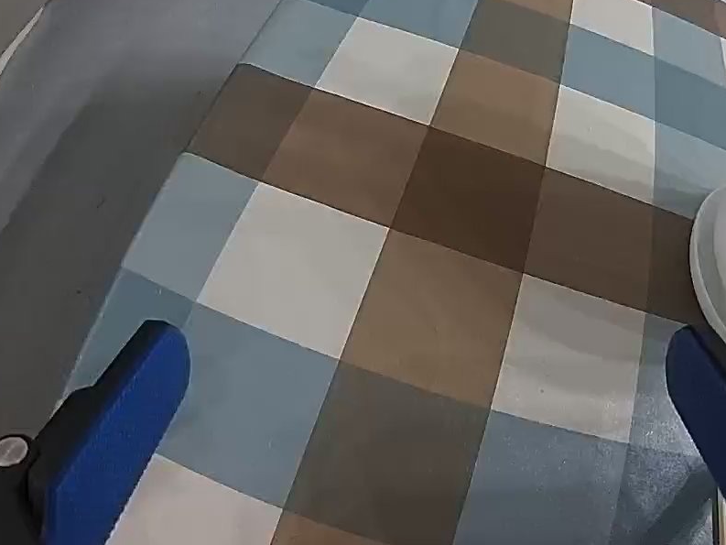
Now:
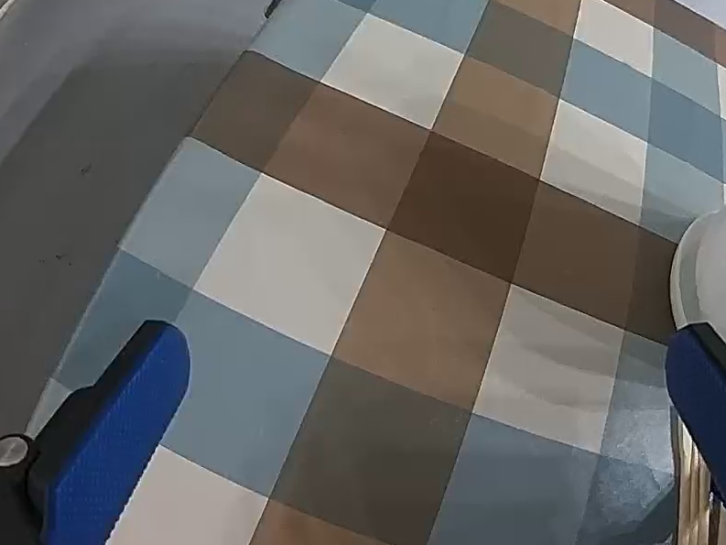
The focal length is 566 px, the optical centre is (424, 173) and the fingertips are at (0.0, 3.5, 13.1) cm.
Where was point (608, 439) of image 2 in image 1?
[637, 427]
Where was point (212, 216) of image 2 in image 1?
[212, 228]
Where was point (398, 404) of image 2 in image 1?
[411, 405]
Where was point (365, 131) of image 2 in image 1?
[362, 132]
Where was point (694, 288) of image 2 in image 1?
[714, 262]
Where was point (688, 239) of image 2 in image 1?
[703, 214]
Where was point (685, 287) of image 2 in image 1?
[704, 263]
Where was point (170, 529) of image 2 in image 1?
out of view
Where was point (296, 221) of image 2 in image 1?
[297, 226]
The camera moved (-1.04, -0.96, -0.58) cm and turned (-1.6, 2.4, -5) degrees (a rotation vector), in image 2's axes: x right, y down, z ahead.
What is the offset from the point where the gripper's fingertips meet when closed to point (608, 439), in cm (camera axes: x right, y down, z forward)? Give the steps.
Match in image 1: (637, 427)
Lens distortion: large, but it has little effect on this depth
Corrected for the turn = (637, 427) rotated by (1.6, -2.4, 5) degrees = (586, 421)
Parallax in x = 586 - 608 = -22 px
Pixels from centre = 586 - 424 = 162 px
Depth = (focal length · move right - pixels from centre · move ahead) / parallax = (566 · (-1.04) - 162 · (-0.58)) / (-22) = (-588.64 - (-93.96)) / (-22) = -494.68 / (-22) = 22.5 cm
Right of the camera ≈ 8.3 cm
Down from the camera ≈ 12.0 cm
Offset = (right, down, depth) - fingertips = (8.3, 12.0, 22.5) - (0.0, 3.5, 13.1) = (8.3, 8.5, 9.4) cm
Would closing now pinch that exact spot? no
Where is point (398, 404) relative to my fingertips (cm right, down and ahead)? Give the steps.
Match in image 1: (411, 405)
Lens distortion: small
Corrected for the turn = (411, 405) rotated by (1.6, -2.4, 5) degrees = (368, 384)
Parallax in x = 368 - 398 = -30 px
Pixels from centre = 368 - 424 = -56 px
Depth = (focal length · move right - pixels from centre · move ahead) / parallax = (566 · (-1.04) - (-56) · (-0.58)) / (-30) = (-588.64 - 32.48) / (-30) = -621.12 / (-30) = 20.7 cm
Right of the camera ≈ -1.0 cm
Down from the camera ≈ 9.0 cm
Offset = (right, down, depth) - fingertips = (-1.0, 9.0, 20.7) - (0.0, 3.5, 13.1) = (-1.0, 5.5, 7.6) cm
Would closing now pinch that exact spot? no
